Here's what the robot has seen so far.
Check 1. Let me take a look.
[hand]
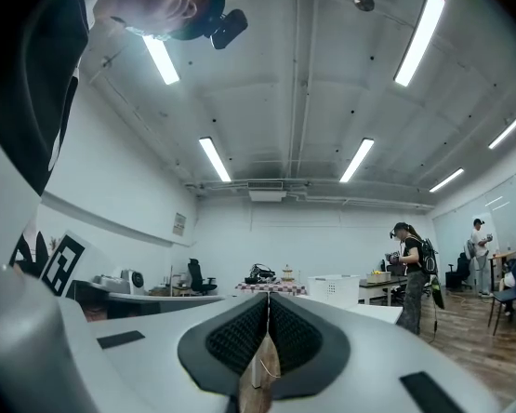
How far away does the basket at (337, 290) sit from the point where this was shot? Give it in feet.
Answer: The range from the camera to the basket at (337, 290) is 2.1 feet.
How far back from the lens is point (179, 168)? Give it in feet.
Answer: Measured from the camera, point (179, 168) is 9.5 feet away.
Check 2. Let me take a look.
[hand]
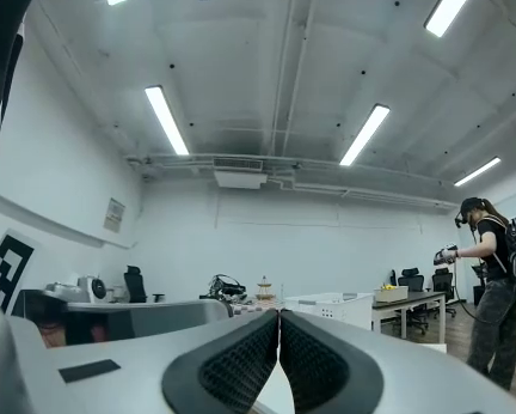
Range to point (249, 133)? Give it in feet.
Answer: From the look of it, point (249, 133) is 10.2 feet from the camera.
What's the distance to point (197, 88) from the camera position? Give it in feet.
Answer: Looking through the camera, point (197, 88) is about 7.5 feet away.
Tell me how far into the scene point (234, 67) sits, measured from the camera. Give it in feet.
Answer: Relative to the camera, point (234, 67) sits at a depth of 6.6 feet.
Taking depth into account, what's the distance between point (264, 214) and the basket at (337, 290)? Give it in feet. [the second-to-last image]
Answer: The Euclidean distance from point (264, 214) to the basket at (337, 290) measures 10.8 feet.
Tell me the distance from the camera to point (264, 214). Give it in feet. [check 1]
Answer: Looking through the camera, point (264, 214) is about 12.9 feet away.
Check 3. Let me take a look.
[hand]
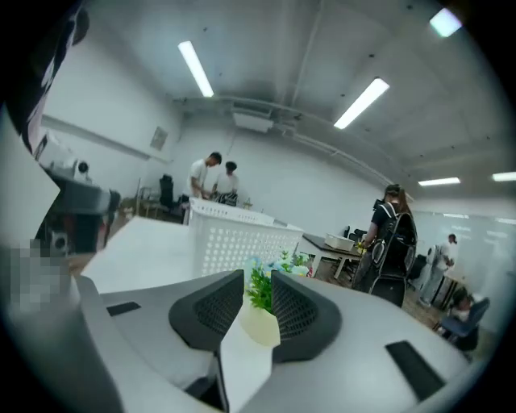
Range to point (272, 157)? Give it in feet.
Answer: Point (272, 157) appears at a camera distance of 9.8 feet.
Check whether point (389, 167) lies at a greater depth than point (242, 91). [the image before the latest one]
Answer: Yes
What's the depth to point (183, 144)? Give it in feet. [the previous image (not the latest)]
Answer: Point (183, 144) has a depth from the camera of 8.1 feet.
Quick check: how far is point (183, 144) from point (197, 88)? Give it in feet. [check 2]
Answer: The estimated distance from point (197, 88) to point (183, 144) is 2.6 feet.
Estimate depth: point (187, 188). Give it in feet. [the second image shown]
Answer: From where the picture was taken, point (187, 188) is about 12.5 feet away.
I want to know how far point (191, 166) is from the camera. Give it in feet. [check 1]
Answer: Point (191, 166) is at a depth of 11.3 feet.
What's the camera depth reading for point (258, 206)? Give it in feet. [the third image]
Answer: The distance between the lens and point (258, 206) is 10.2 feet.
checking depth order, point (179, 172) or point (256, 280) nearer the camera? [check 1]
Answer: Comparing how far point (179, 172) and point (256, 280) are from the camera, the nearer is point (256, 280).
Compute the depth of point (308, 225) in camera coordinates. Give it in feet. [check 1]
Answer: Measured from the camera, point (308, 225) is 12.0 feet away.
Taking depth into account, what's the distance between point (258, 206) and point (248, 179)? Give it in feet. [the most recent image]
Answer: The distance separating point (258, 206) and point (248, 179) is roughly 2.4 feet.
